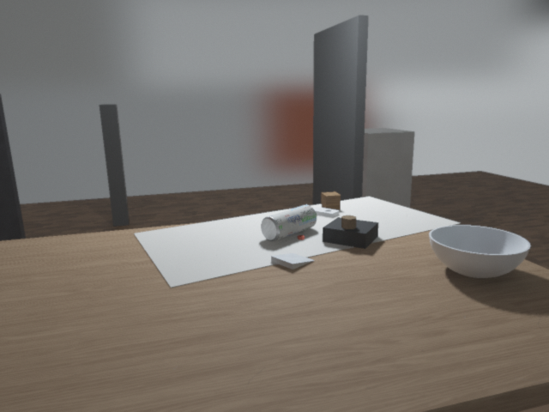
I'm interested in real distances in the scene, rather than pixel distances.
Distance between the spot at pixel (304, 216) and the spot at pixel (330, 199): 208 millimeters
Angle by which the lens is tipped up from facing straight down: 76 deg
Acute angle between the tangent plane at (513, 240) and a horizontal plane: 76 deg
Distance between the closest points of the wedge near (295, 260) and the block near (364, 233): 88 millimeters
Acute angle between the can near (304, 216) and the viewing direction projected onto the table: 43 deg
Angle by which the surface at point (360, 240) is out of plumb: 0 deg
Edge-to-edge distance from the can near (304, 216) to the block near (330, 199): 144 millimeters
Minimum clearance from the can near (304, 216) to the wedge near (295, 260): 64 millimeters
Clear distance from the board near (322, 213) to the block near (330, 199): 12 millimeters
